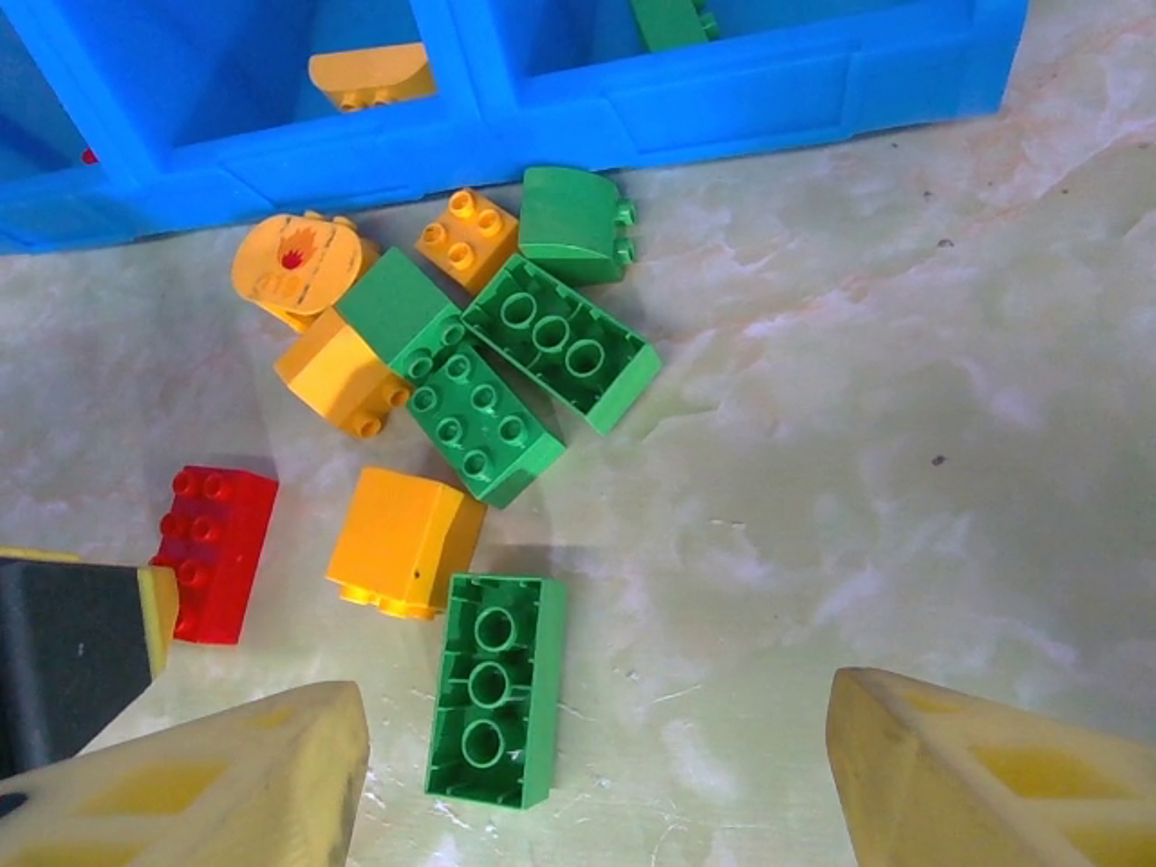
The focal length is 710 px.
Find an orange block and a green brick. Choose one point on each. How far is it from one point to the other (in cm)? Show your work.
Orange block: pixel (410, 528), depth ≈ 21.7 cm
Green brick: pixel (495, 714), depth ≈ 20.6 cm
Difference across the image ≈ 6.0 cm
Depth difference = 21.7 − 20.6 = 1.1 cm
Distance = √(difference across the image² + depth difference²) = √(6.0² + 1.1²) = 6.1 cm
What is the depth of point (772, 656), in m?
0.20
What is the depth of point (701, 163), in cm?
26.0
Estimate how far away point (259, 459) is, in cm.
28.7
